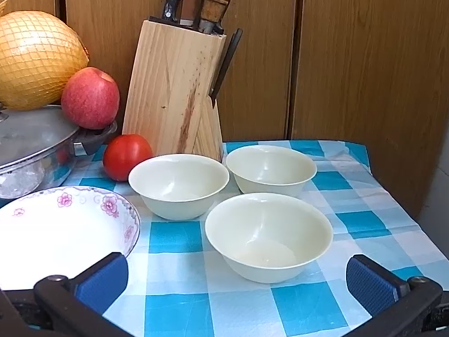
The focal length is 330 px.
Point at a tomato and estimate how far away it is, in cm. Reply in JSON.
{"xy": [126, 152], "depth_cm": 41.9}
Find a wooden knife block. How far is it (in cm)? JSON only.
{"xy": [175, 61], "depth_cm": 41.8}
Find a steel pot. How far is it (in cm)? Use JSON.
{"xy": [1, 156], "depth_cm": 30.8}
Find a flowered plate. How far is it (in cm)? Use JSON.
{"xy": [58, 231], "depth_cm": 32.3}
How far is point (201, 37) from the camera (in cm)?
40.2
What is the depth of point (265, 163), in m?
0.459
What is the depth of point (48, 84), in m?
0.381
